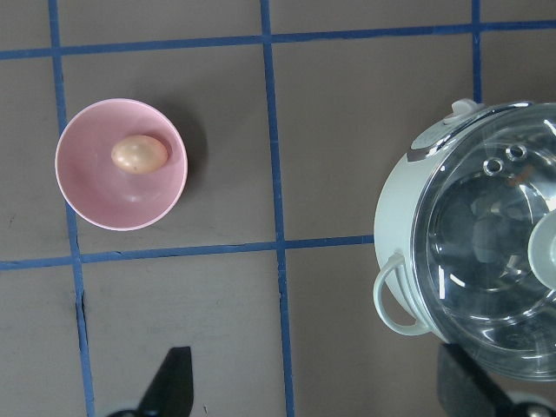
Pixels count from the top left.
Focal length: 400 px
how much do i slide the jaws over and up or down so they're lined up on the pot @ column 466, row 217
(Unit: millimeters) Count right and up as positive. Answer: 185, 21
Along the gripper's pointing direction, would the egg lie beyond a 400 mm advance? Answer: No.
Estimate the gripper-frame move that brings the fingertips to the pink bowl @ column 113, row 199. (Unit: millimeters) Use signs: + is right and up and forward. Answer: -201, 38, 298
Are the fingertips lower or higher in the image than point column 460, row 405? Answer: Higher.
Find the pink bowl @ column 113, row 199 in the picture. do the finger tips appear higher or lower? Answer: Lower.
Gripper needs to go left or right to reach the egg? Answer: left
